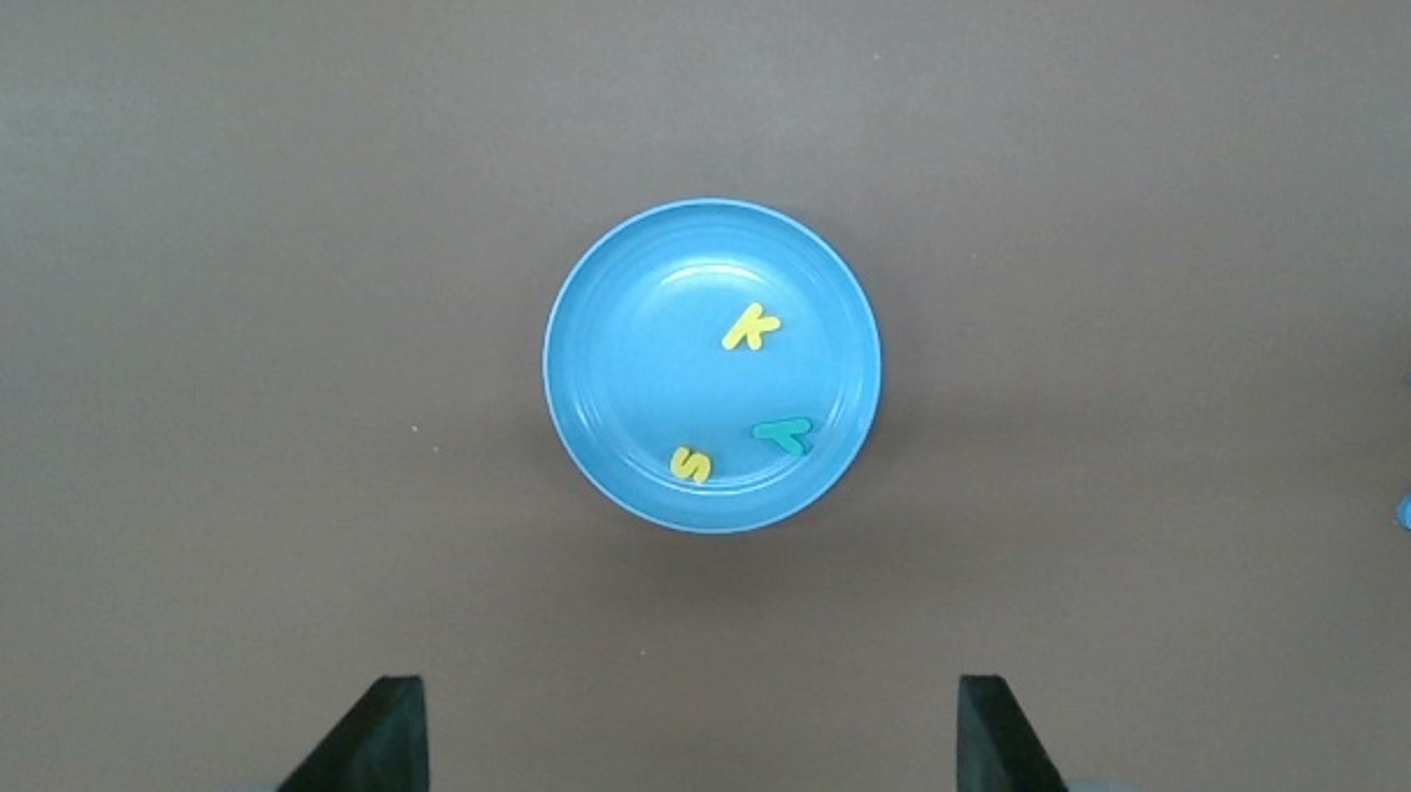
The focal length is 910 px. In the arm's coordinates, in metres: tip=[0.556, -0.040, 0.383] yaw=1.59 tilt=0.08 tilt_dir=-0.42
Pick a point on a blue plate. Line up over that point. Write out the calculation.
Blue plate: at (711, 345)
Spot straight below the gripper: (757, 353)
Error right in the picture ≈ -0.028 m
Error up in the picture ≈ 0.006 m
Picture right, in the arm's axes = (cos(yaw), sin(yaw)) = (cos(1.59), sin(1.59)) = (-0.019, 1.000)
Picture up, in the arm's axes = (-sin(yaw), cos(yaw)) = (-1.000, -0.019)
Move = error right × picture right + error up × picture up = -0.028 × (-0.019, 1.000) + 0.006 × (-1.000, -0.019) = (-0.005, -0.028) m
New position = tip + move = (0.556, -0.040) + (-0.005, -0.028) = (0.551, -0.068) m
Length of the move = √((-0.005)² + (-0.028)²) = 0.028 m
Already lined up (within 0.02 m)? 0.028 ≥ 0.02, so no
